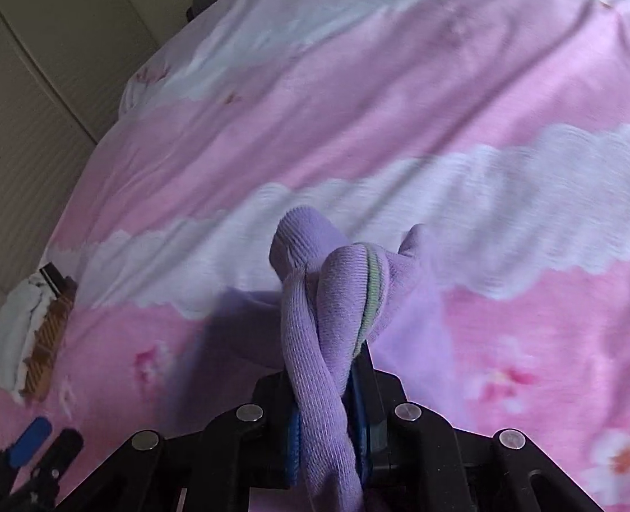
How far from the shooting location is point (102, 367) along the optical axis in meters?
0.36

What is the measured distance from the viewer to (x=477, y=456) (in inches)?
2.49

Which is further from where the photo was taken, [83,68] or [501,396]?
[83,68]

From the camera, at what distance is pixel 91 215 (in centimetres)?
58.7

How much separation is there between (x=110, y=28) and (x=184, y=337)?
2.08 m

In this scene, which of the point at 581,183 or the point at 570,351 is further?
the point at 581,183

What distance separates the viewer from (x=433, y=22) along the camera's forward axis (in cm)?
33.8

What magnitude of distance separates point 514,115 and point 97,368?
1.793 ft

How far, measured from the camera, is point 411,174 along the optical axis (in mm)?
288

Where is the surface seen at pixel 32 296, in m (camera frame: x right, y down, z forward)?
(-0.483, 0.070, 0.438)

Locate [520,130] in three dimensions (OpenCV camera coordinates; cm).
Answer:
(18.4, -11.2, 25.4)

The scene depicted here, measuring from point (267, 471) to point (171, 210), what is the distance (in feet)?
1.49

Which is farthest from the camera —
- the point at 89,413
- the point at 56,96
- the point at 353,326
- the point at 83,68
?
the point at 83,68

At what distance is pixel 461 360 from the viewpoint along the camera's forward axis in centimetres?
21.3

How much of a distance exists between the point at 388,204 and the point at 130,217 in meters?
0.41

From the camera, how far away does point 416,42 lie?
1.145 feet

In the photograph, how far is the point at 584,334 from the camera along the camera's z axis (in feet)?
0.58

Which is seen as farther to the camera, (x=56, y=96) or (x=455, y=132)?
(x=56, y=96)

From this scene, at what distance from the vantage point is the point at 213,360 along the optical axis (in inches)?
11.90

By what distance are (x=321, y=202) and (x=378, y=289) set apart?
0.727 ft

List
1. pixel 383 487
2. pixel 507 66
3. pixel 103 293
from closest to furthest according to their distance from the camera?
pixel 383 487 → pixel 507 66 → pixel 103 293

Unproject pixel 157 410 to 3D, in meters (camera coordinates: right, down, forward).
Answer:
(-0.163, 0.160, 0.304)

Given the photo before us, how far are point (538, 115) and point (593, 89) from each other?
8.4cm
